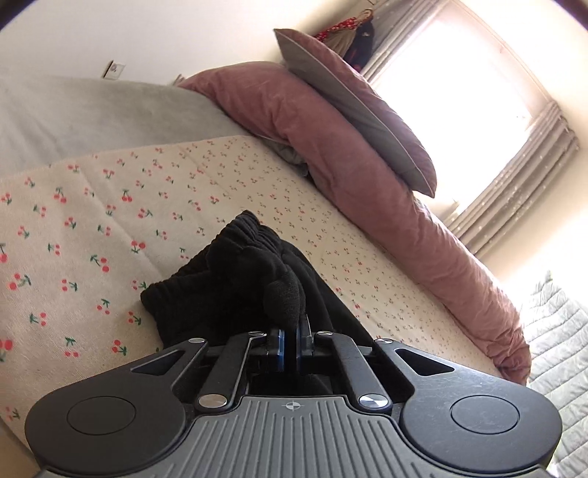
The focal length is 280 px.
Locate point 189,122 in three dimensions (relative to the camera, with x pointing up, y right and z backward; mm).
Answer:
(245, -196, -443)

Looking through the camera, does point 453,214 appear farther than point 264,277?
Yes

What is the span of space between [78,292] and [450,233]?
85.9 cm

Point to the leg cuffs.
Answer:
[235, 239]

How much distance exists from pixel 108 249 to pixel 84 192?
0.07 m

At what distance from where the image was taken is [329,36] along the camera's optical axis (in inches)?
70.39

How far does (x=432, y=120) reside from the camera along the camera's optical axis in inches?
82.69

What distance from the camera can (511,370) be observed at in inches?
32.15

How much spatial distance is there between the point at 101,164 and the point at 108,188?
0.04 metres

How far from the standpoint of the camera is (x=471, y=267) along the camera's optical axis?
733 millimetres

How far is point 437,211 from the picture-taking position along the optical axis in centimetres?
238.0

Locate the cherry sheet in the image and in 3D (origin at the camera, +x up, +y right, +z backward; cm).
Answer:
[92,221], at (2.9, -17.6, -18.9)

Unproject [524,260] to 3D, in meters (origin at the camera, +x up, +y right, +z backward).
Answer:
(-0.057, 2.044, -1.807)

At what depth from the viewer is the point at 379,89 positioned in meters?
2.12

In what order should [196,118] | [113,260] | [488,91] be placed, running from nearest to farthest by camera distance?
[113,260] < [196,118] < [488,91]

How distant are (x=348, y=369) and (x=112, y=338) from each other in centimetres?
15.8

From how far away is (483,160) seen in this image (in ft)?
6.84

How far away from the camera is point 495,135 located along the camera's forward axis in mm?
1945

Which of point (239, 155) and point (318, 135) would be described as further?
point (318, 135)
